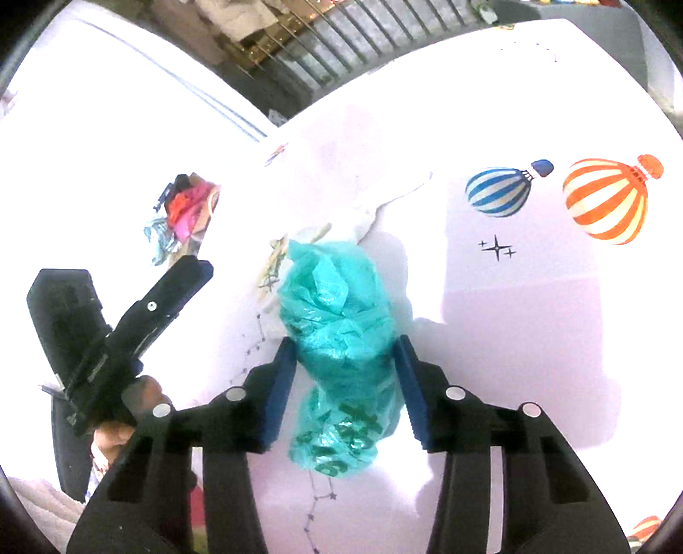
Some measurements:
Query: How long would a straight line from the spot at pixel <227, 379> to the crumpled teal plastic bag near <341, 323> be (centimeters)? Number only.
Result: 19.4
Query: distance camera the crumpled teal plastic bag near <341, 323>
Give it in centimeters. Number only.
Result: 10.4
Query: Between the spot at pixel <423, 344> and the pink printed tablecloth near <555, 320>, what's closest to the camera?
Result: pink printed tablecloth near <555, 320>
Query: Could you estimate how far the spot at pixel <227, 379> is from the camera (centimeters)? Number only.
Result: 23.1
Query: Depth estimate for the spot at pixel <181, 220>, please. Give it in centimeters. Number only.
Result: 103.4
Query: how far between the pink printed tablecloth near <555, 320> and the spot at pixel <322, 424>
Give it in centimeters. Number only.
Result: 11.5
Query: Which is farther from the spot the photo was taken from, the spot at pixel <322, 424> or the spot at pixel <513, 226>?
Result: spot at pixel <513, 226>
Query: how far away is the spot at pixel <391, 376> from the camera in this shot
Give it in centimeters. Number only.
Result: 11.2
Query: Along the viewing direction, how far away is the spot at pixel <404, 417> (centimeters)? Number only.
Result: 12.2
